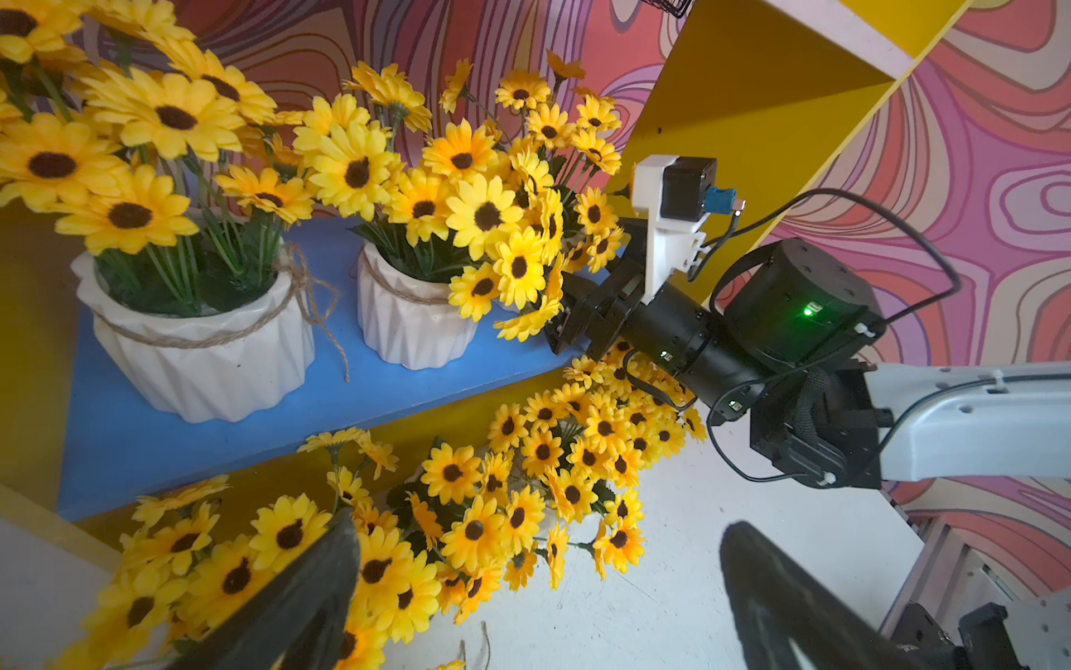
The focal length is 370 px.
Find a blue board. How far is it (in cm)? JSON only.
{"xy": [135, 452], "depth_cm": 19.7}
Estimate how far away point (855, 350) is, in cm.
23.0
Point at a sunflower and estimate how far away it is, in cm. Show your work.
Location: (452, 475)
Edges: (424, 472), (479, 476)
Apparent size = sqrt((479 - 424)^2 + (476 - 472)^2) = 55 px
Actual size ≈ 3.5 cm
Distance from the camera = focal length * actual size / apparent size = 370 * 3.5 / 55 = 23.5 cm
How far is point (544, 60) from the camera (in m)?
0.543
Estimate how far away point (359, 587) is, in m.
0.186
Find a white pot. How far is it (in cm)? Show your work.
Location: (418, 336)
Edges: (358, 291), (465, 349)
Apparent size = sqrt((465 - 358)^2 + (349 - 291)^2) = 122 px
Actual size ≈ 8.3 cm
Distance from the camera = focal length * actual size / apparent size = 370 * 8.3 / 122 = 25.2 cm
